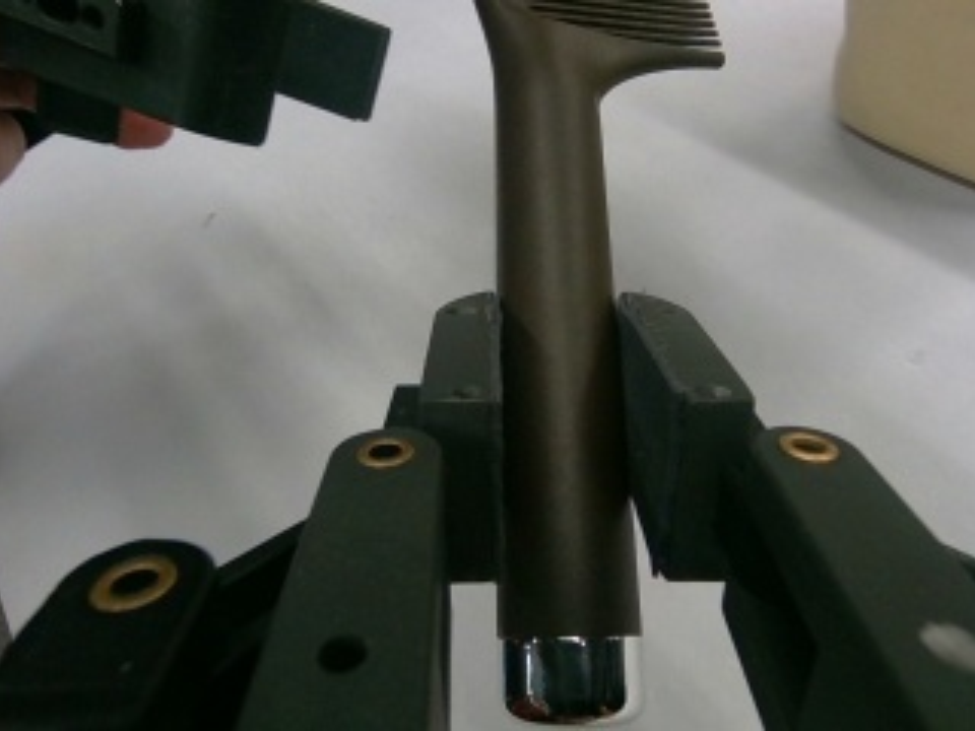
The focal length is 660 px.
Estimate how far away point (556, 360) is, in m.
0.089
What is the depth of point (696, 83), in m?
0.266
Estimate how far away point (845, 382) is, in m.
0.184
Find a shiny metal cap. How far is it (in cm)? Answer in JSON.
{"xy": [568, 674], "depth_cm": 8.1}
